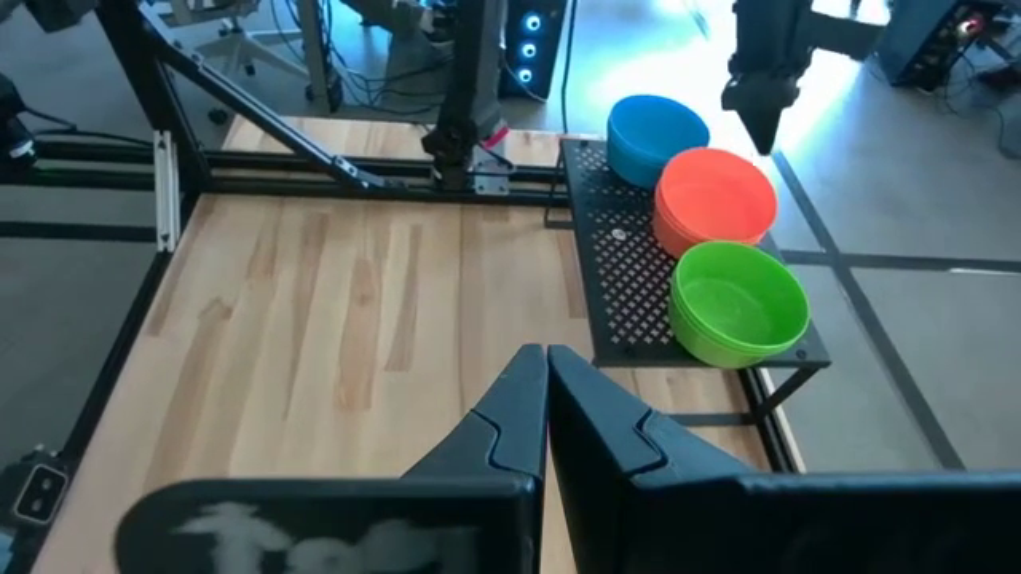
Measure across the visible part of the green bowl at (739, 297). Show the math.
Actual size: about 12.1 cm
Edges: (677, 265), (805, 329)
Size in the image = sqrt((805 - 677)^2 + (329 - 265)^2) = 143 px
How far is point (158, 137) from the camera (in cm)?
65.5
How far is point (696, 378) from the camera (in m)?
0.644
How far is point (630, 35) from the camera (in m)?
3.066
